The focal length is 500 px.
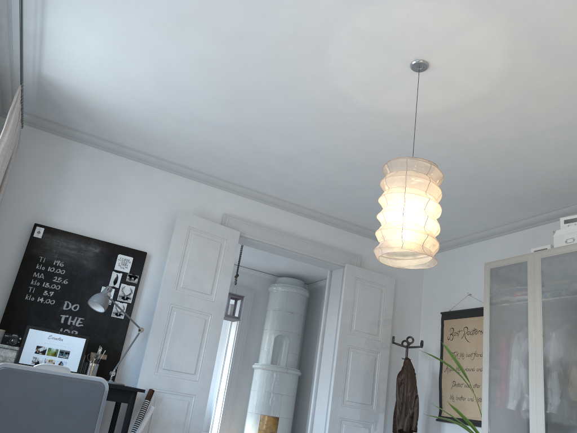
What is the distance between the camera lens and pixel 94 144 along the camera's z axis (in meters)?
4.57

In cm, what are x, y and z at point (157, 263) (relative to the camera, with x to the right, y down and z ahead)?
(-121, 35, 460)

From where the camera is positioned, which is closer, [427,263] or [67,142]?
[427,263]

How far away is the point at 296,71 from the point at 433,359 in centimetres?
368

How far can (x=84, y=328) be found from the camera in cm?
414

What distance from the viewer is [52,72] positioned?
366cm

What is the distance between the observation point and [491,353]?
22.1ft

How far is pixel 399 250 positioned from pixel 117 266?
2.81 m

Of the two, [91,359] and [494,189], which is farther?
[494,189]

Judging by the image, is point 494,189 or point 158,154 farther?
point 158,154

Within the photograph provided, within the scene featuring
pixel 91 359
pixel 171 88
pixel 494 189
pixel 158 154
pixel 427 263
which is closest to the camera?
pixel 427 263

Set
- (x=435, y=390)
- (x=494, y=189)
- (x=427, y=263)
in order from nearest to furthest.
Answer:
(x=427, y=263) → (x=494, y=189) → (x=435, y=390)

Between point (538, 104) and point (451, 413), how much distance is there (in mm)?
3241

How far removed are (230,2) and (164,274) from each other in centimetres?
249

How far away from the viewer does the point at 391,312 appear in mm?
5587

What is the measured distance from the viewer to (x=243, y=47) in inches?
122

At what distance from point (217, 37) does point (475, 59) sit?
5.02 feet

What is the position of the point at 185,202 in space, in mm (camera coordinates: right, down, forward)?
(-1003, -224, 4873)

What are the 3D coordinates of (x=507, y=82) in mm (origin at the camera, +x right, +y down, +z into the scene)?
(1323, -868, 3020)

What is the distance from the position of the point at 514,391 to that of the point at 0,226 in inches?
223

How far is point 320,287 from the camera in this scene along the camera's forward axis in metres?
8.40

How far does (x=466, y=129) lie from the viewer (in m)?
3.56

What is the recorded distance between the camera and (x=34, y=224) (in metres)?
4.21
